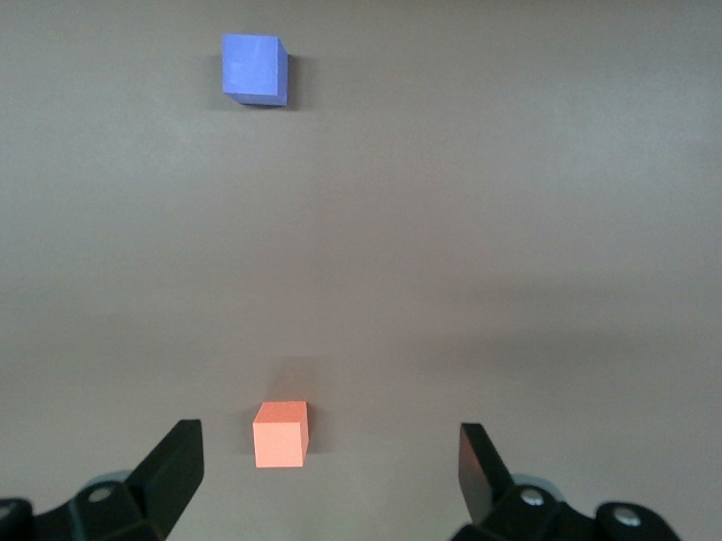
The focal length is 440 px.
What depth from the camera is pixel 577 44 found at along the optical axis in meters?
0.519

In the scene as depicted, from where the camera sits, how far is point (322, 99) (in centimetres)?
52.9

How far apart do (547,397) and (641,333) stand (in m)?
0.153

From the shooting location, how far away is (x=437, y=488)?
0.635 metres

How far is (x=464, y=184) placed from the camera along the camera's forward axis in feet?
1.804

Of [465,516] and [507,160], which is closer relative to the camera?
[507,160]

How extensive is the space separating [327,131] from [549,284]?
350 millimetres

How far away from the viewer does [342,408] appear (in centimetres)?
60.9

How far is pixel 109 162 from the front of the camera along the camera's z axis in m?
0.540

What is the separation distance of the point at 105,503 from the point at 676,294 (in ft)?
2.224

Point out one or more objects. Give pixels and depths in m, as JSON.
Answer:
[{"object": "orange block", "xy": [280, 433], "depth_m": 0.551}, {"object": "purple block", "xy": [254, 68], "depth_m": 0.463}]

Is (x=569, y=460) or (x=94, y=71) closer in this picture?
(x=94, y=71)

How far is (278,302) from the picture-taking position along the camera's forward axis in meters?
0.578

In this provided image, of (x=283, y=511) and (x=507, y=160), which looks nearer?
(x=507, y=160)

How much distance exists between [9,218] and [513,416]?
2.364 feet

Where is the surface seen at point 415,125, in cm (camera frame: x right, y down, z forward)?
(6.4, -18.0, 53.6)

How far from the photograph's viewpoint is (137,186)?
0.547m

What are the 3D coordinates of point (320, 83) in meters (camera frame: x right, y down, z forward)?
(-0.052, -0.228, 0.525)
